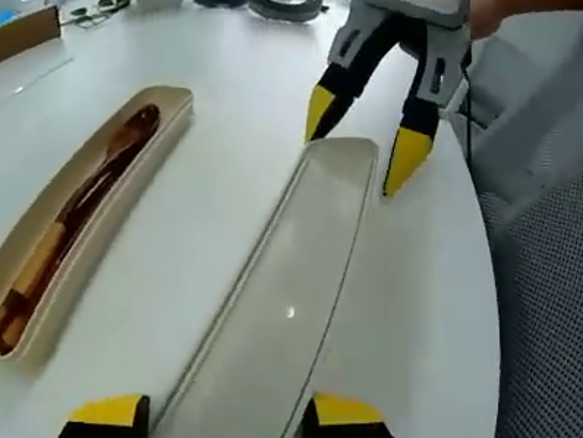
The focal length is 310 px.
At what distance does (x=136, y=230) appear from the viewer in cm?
15.9

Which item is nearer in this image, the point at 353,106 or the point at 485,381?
the point at 485,381

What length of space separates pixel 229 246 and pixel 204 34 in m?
0.458

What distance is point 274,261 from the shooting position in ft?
0.521

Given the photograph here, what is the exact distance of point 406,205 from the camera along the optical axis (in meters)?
0.214

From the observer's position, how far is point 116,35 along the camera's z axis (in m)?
0.458

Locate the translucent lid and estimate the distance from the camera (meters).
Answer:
(271, 340), 0.126 meters

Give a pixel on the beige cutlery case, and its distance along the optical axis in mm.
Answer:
(28,296), 105 mm

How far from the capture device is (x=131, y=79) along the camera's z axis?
0.983ft

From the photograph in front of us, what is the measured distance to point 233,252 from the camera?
6.33 inches

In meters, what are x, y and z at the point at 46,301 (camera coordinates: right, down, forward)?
(-0.114, 0.036, 0.108)

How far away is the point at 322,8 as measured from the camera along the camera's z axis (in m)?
0.802

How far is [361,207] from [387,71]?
14.30 inches

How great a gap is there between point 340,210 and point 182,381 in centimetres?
12.7

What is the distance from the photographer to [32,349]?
0.097m

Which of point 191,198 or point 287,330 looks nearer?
point 287,330

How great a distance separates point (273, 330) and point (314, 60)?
388 millimetres

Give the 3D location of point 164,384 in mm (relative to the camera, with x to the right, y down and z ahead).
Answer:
(-51, 69, 108)

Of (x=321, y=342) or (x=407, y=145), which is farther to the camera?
(x=407, y=145)
